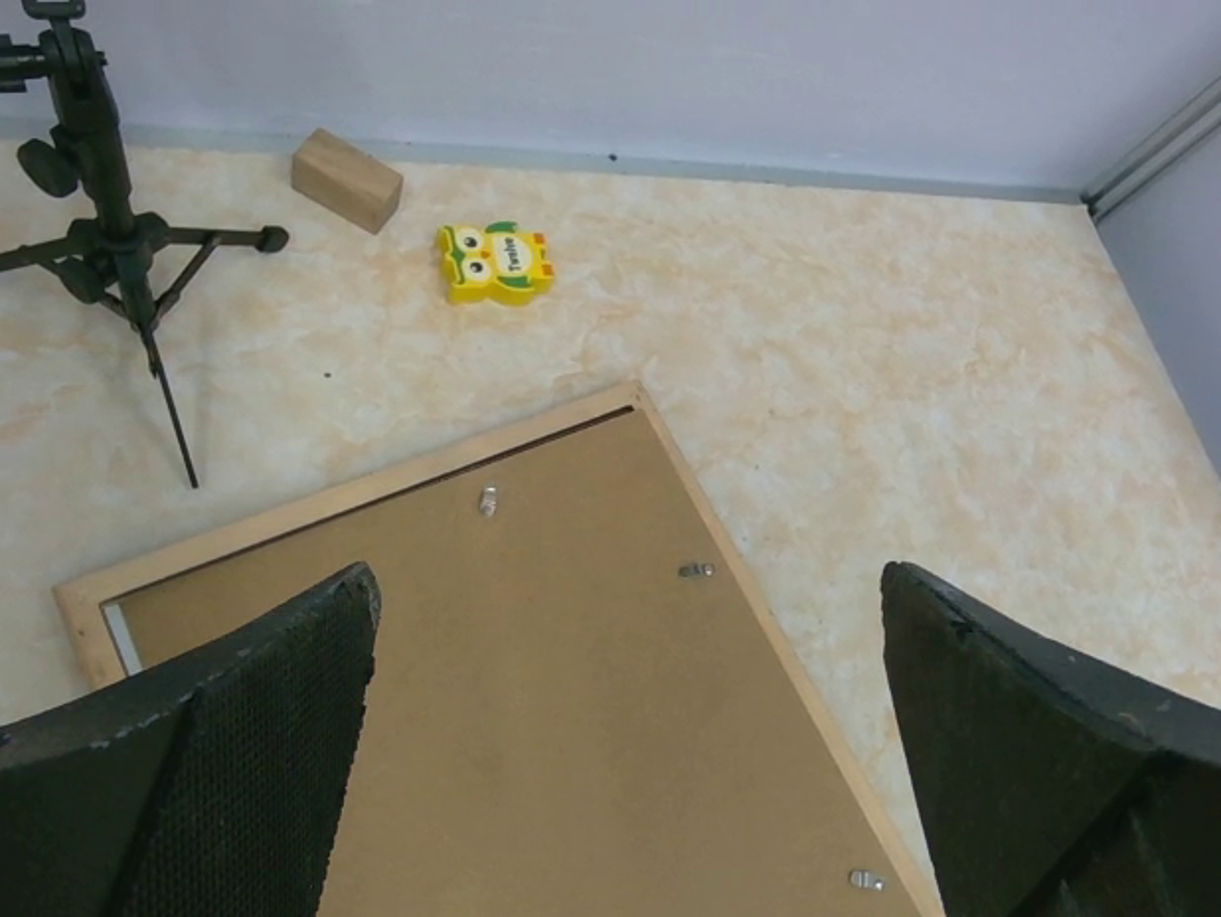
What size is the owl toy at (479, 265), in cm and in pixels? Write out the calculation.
Physical size: about 6.7 cm
Opposite edges: (443, 268), (545, 260)
Size in pixels = sqrt((545 - 443)^2 + (268 - 260)^2) = 102 px
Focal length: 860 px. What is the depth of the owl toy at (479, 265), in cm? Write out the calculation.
Depth = focal length * physical size / size in pixels = 860 * 6.7 / 102 = 56.5 cm
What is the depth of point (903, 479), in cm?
62.1
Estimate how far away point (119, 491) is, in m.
0.432
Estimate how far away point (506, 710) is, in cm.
44.6
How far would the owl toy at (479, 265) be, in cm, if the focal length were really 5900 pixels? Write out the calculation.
Depth = focal length * physical size / size in pixels = 5900 * 6.7 / 102 = 387.5 cm
